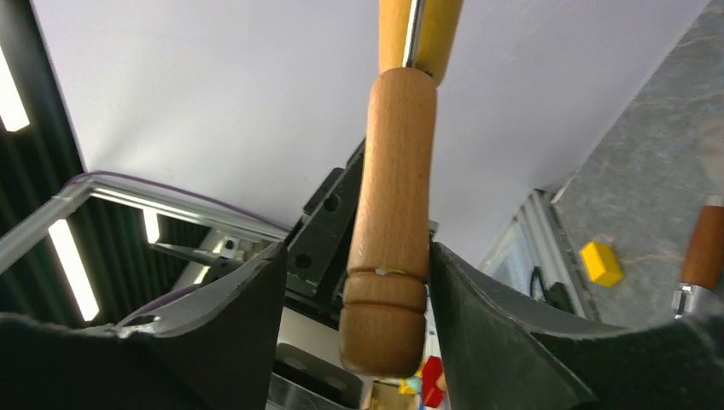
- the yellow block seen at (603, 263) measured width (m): 0.038
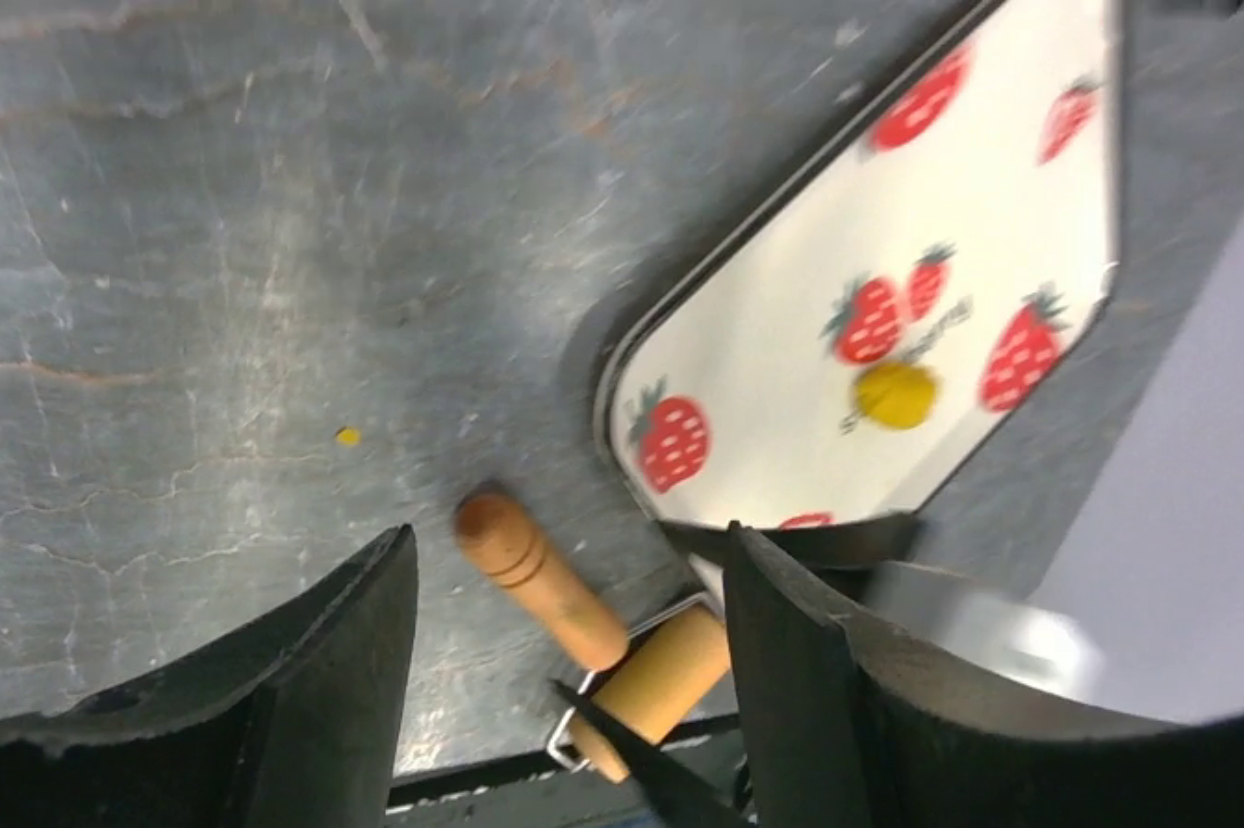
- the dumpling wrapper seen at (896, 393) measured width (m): 0.044
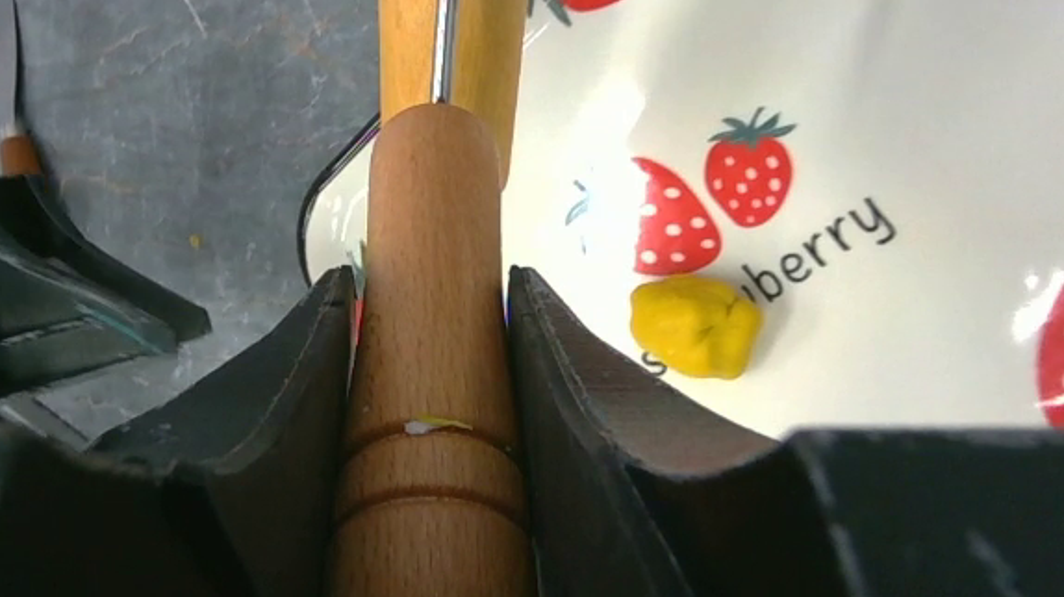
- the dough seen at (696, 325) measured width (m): 0.046
